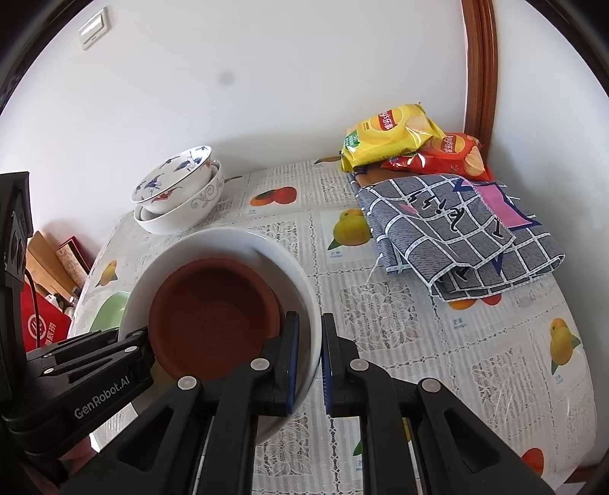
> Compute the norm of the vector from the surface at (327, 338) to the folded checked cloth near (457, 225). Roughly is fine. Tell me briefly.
Best guess: 10 inches.
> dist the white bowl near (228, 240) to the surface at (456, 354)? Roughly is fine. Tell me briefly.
9 inches or so.
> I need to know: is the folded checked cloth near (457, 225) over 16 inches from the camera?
no
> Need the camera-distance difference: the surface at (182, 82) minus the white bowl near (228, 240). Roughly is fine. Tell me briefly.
7 inches more distance.
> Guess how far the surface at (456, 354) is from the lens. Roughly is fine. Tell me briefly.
It's about 7 inches away.
